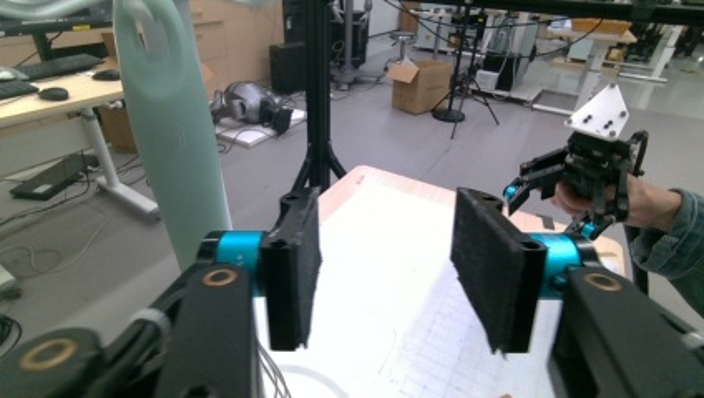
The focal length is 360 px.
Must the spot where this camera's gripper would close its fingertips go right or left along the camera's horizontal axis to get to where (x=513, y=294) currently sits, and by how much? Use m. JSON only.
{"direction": "right", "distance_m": 0.022}

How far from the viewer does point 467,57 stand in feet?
11.762

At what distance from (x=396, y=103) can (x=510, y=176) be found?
1312mm

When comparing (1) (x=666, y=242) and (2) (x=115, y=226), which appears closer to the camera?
(1) (x=666, y=242)

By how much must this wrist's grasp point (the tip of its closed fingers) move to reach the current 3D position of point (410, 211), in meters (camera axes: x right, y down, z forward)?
(0.112, 0.022, 0.627)

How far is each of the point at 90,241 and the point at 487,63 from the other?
3.481 meters

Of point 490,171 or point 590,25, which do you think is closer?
point 490,171

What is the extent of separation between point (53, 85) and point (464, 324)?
5.355 ft

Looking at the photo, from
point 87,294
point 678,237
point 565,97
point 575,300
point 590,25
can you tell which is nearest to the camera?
point 575,300

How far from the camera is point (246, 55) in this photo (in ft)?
10.158

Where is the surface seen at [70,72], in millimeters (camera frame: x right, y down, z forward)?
(-1145, -512, 1455)

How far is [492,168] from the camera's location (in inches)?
88.32

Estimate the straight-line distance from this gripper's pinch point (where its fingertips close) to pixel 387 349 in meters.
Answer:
0.409

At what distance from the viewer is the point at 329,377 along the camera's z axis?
16.72 inches

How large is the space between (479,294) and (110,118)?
255.1cm

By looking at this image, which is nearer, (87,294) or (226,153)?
(87,294)

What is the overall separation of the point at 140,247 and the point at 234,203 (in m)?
0.473

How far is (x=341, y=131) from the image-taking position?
2653 millimetres

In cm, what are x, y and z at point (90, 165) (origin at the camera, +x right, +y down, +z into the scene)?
(-148.4, -18.4, 203.0)

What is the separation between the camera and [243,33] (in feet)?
9.857

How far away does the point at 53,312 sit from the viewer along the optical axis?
123.5 centimetres

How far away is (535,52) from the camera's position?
364.4 cm

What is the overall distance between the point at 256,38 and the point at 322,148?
2.047 metres

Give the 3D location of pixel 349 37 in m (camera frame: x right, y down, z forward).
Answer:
(-0.017, -1.675, 3.750)

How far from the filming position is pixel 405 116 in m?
2.971

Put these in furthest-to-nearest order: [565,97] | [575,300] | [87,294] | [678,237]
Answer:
[565,97] > [87,294] > [678,237] > [575,300]

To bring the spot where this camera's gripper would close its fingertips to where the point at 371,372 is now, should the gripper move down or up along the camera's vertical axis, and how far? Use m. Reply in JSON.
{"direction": "down", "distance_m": 0.210}
